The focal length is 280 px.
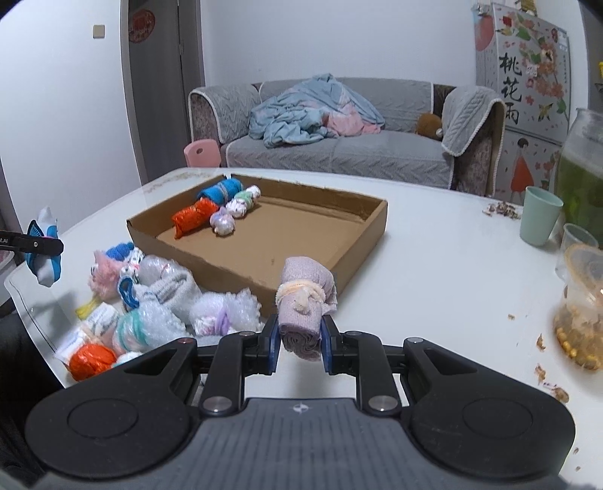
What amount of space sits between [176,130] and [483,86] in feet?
7.501

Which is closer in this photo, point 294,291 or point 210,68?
point 294,291

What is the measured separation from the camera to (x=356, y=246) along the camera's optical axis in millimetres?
293

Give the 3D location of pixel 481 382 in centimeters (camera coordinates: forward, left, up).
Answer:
(5.6, -4.8, -3.3)

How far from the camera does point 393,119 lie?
1.510 m

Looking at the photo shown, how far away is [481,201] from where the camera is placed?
0.493m

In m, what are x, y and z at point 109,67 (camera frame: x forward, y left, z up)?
(1.037, 1.088, 1.084)

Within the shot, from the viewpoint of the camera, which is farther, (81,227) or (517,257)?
(81,227)

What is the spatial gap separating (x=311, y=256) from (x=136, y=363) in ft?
0.931

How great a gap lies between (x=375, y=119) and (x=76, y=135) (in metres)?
1.726

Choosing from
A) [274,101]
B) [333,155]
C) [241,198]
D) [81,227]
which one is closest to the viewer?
[241,198]

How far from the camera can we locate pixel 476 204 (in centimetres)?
47.9

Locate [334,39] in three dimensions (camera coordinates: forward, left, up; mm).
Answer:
(1448, -235, 1464)

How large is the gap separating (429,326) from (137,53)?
2.675 m

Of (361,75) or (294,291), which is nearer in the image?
(294,291)

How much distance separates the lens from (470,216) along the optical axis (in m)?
0.434

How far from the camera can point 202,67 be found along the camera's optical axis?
177.7 cm

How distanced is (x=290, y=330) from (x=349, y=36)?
1998mm

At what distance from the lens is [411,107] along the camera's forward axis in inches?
56.62

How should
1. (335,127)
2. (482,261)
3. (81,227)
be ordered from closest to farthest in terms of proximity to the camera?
(482,261)
(81,227)
(335,127)

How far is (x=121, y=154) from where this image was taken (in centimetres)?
133.0

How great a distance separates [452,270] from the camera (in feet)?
1.023

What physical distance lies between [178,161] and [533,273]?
8.119 feet
